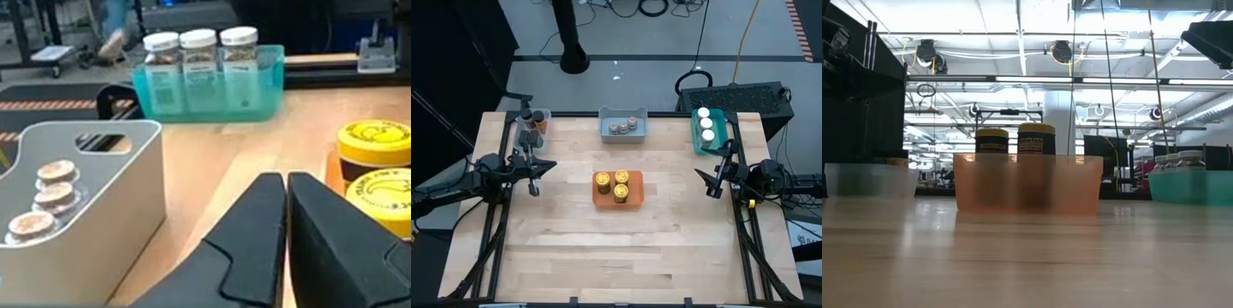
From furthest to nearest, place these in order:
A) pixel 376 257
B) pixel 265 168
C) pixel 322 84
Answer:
pixel 322 84
pixel 265 168
pixel 376 257

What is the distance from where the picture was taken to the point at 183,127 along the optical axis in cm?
68.6

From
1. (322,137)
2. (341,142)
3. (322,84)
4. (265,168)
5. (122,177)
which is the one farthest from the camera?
(322,84)

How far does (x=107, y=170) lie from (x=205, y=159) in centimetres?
12.2

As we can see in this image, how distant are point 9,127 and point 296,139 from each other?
302.2cm

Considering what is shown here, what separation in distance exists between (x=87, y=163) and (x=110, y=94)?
26.3cm

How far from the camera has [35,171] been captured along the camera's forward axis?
50.2 cm

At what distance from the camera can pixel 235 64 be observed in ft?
2.13

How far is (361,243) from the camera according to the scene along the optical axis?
0.07m

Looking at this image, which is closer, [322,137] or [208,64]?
[322,137]

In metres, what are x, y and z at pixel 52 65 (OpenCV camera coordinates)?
(-1.232, -0.717, 4.376)

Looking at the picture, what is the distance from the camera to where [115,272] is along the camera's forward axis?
394 millimetres

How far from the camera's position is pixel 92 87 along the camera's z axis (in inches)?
151.09

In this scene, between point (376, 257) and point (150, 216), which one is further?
point (150, 216)

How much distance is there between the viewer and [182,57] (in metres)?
0.68

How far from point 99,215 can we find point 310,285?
290 mm

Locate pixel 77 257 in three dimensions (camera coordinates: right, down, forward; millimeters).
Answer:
(-78, 63, 342)

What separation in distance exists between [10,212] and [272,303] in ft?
1.47

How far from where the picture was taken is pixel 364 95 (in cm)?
69.8

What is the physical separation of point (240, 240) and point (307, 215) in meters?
0.02

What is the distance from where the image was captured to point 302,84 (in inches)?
29.80

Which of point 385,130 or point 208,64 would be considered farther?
point 208,64

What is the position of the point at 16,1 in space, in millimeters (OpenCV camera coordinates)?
(-1477, -1198, 4191)
